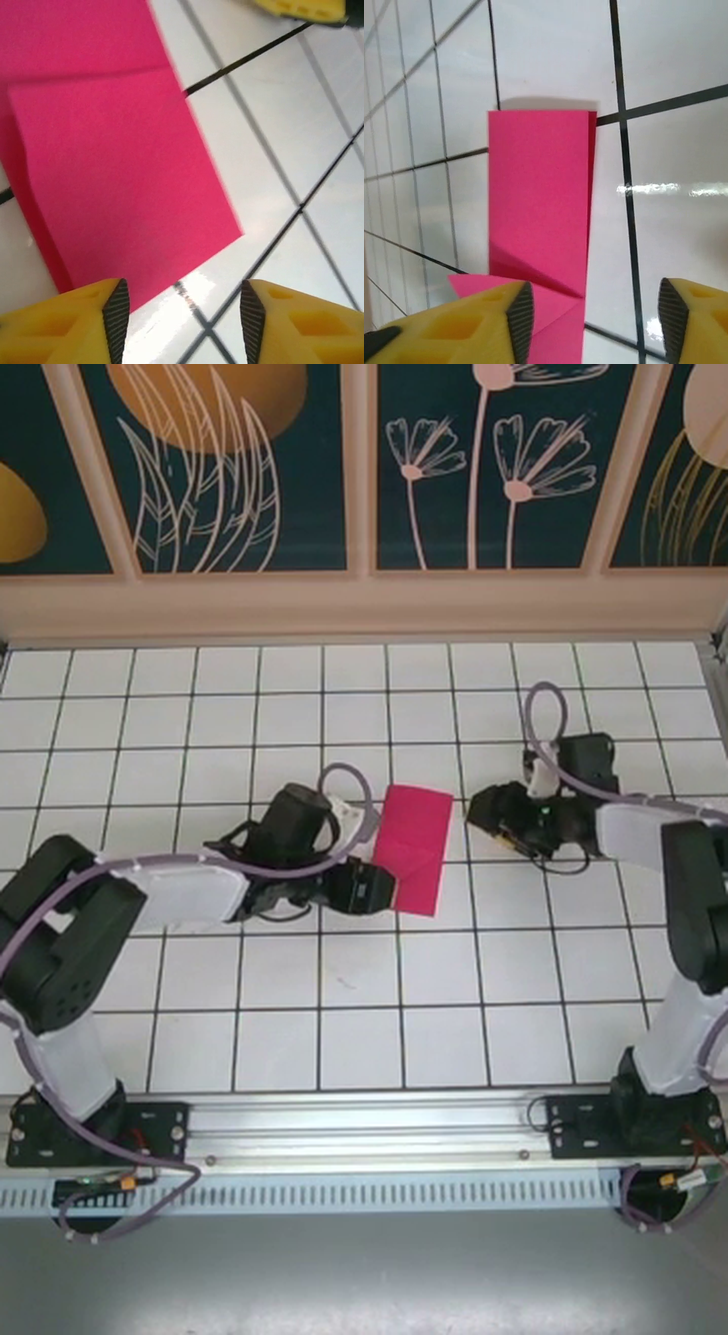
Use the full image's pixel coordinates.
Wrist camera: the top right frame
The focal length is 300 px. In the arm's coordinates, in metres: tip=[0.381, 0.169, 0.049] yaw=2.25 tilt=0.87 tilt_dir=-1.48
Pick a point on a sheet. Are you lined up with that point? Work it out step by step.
Sheet: pixel (541, 205)
Where the gripper would land if lowered straight down: (659, 269)
Gap right in the image ≈ -0.074 m
Gap up in the image ≈ 0.021 m
Image right, in the arm's axes = (cos(yaw), sin(yaw)) = (cos(2.25), sin(2.25)) = (-0.628, 0.778)
Image up, in the arm's axes = (-sin(yaw), cos(yaw)) = (-0.778, -0.628)
Move = gap right * image right + gap up * image up = -0.074 * (-0.628, 0.778) + 0.021 * (-0.778, -0.628) = (0.030, -0.071) m
New position = tip + move = (0.381, 0.169) + (0.030, -0.071) = (0.411, 0.098) m
Distance to move = sqrt(0.030^2 + (-0.071)^2) = 0.077 m
Lined up (within 0.02 m)? 0.077 >= 0.02, so no
